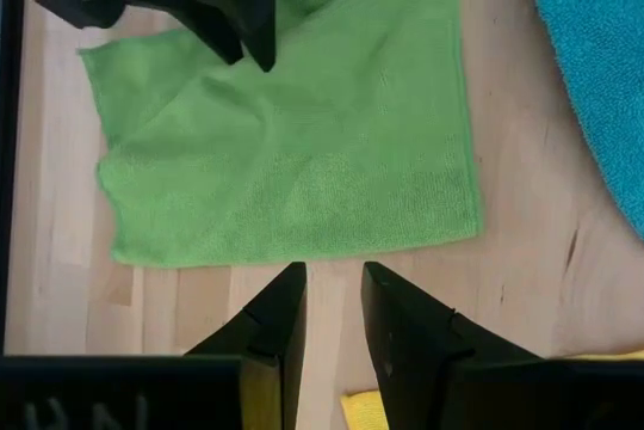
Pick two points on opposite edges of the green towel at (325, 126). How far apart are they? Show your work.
Physical size ≈ 28.6 cm
Endpoints: (108, 151), (465, 111)
Size in the image = √((465 - 108)² + (151 - 111)²) = 359 px
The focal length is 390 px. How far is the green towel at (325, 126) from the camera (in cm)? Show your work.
Depth = focal length · physical size / size in the image = 390 · 28.6 / 359 = 31.1 cm
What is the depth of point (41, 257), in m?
0.362
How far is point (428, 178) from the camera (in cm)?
26.8
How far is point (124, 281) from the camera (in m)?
0.337
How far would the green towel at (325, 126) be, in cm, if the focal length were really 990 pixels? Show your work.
Depth = focal length · physical size / size in the image = 990 · 28.6 / 359 = 78.9 cm
